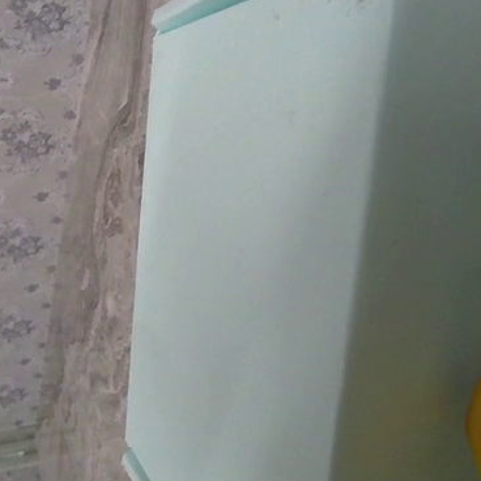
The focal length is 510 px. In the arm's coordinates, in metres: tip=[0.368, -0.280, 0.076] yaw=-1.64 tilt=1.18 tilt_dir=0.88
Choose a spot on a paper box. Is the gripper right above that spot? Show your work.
Paper box: at (331, 243)
Spot straight below the gripper: (274, 403)
Offset right in the image ≈ 0.019 m
Offset up in the image ≈ 0.029 m
Image right, in the arm's axes = (cos(yaw), sin(yaw)) = (cos(-1.64), sin(-1.64)) = (-0.069, -0.998)
Image up, in the arm's axes = (-sin(yaw), cos(yaw)) = (0.998, -0.069)
Move = offset right × image right + offset up × image up = 0.019 × (-0.069, -0.998) + 0.029 × (0.998, -0.069) = (0.028, -0.021) m
Target = tip + move = (0.368, -0.280) + (0.028, -0.021) = (0.396, -0.301) m
Length of the move = √(0.028² + (-0.021)²) = 0.035 m
Lined up (within 0.02 m)? 0.035 ≥ 0.02, so no
